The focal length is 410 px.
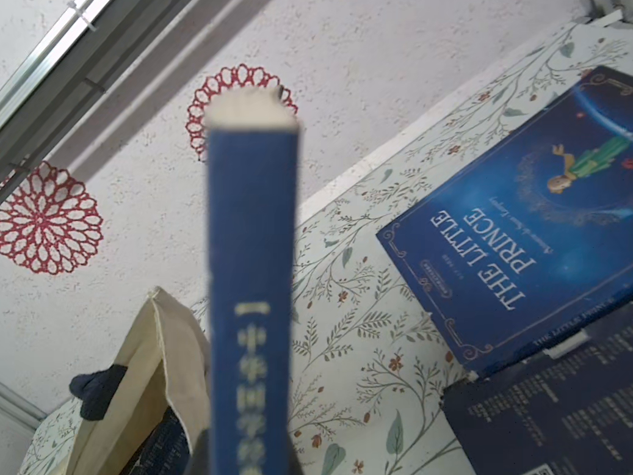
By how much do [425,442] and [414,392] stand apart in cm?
4.0

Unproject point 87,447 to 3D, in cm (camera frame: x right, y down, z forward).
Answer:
(-17.5, 15.0, 29.2)

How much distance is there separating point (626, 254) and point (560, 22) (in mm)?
469

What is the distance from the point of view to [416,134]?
63.3cm

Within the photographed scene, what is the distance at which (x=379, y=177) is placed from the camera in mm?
612

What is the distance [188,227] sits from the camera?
2.244ft

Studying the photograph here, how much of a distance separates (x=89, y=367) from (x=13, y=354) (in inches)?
6.09

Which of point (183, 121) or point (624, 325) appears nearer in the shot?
point (624, 325)

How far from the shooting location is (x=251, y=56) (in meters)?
0.567

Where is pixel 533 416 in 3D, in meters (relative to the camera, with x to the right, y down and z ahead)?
(0.117, 0.092, 0.258)

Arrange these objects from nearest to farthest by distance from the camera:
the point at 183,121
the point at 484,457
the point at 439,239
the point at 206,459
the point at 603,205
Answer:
the point at 206,459 → the point at 484,457 → the point at 603,205 → the point at 439,239 → the point at 183,121

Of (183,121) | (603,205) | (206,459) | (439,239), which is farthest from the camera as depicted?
(183,121)

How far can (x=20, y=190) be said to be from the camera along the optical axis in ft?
1.950

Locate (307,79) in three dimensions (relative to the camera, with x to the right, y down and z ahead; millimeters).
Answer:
(-17, -217, 598)

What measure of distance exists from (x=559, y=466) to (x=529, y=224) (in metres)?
0.146

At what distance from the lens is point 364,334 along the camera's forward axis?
1.436 feet

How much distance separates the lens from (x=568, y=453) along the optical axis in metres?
0.240

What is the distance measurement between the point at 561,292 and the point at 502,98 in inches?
13.62

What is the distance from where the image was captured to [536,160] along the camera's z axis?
0.347 metres

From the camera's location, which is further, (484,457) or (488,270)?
(488,270)

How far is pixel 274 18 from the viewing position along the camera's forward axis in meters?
0.549

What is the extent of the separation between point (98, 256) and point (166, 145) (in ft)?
0.789

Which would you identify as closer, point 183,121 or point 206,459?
point 206,459
